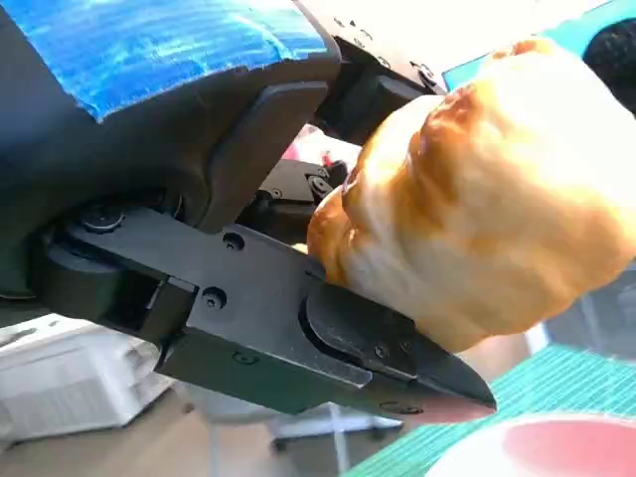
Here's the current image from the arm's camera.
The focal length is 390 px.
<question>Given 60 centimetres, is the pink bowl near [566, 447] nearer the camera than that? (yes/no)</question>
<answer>Yes.</answer>
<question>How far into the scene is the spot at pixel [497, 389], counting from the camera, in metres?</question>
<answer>~0.492 metres.</answer>
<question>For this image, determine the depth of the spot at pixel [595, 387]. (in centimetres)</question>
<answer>~43.1 centimetres.</answer>
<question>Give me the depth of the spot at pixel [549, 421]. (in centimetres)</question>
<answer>~28.6 centimetres.</answer>
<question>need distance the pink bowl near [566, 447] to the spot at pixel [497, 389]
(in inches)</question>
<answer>~8.8 inches.</answer>
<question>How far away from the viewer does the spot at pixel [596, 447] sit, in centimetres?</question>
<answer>~26.8 centimetres.</answer>
